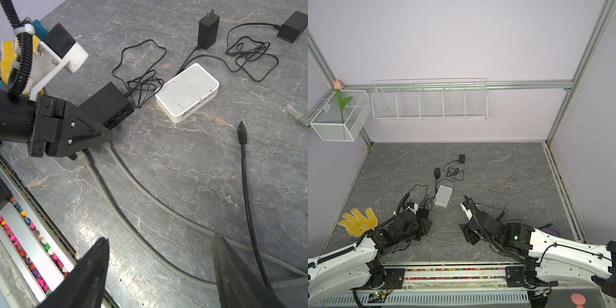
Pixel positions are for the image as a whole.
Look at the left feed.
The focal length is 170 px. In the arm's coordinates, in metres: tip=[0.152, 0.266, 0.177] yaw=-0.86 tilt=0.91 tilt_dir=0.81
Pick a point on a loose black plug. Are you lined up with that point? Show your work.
Loose black plug: at (241, 131)
Going straight down, the gripper lands at: (174, 239)
Offset right in the picture ≈ 0.114 m
Offset up in the picture ≈ 0.143 m
Picture right, in the arm's axes = (cos(yaw), sin(yaw)) = (cos(-0.86), sin(-0.86)) = (0.652, -0.758)
Picture up, in the arm's axes = (-sin(yaw), cos(yaw)) = (0.758, 0.652)
Move = offset right × picture right + offset up × picture up = 0.114 × (0.652, -0.758) + 0.143 × (0.758, 0.652) = (0.183, 0.007) m
New position = tip + move = (0.152, 0.266) + (0.183, 0.007) = (0.335, 0.273) m
Length of the move = √(0.183² + 0.007²) = 0.183 m
Lined up (within 0.02 m)? 0.183 ≥ 0.02, so no
